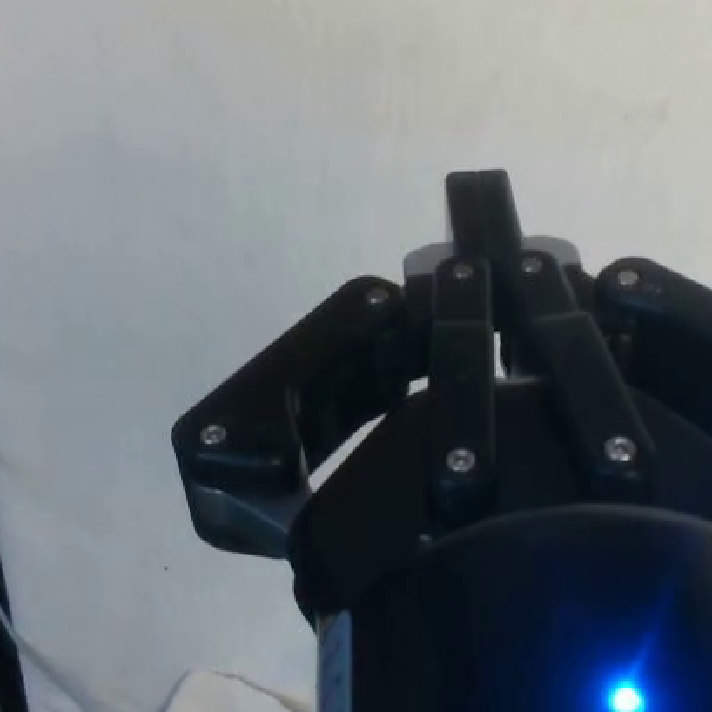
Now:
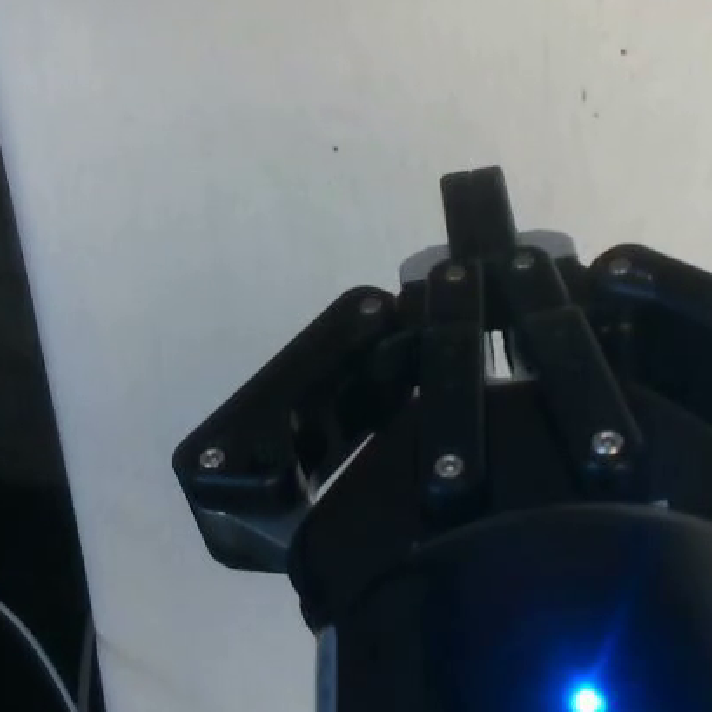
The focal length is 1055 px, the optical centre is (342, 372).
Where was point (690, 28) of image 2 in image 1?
out of view
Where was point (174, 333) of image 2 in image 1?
[60, 162]
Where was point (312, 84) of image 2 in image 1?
out of view
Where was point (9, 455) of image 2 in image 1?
out of view
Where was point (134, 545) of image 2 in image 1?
[23, 373]
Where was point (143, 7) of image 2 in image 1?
out of view
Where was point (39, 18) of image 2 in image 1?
out of view
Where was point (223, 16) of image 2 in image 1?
out of view
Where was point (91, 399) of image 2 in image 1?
out of view
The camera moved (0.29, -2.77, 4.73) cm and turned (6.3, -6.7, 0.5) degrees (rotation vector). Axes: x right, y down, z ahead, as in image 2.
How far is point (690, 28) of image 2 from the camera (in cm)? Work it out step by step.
In image 1: out of view, so can't triangulate
Depth by eye ≈ 45.0 cm
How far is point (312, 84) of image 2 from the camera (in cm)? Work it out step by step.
In image 1: out of view, so can't triangulate
Depth by eye ≈ 49.1 cm
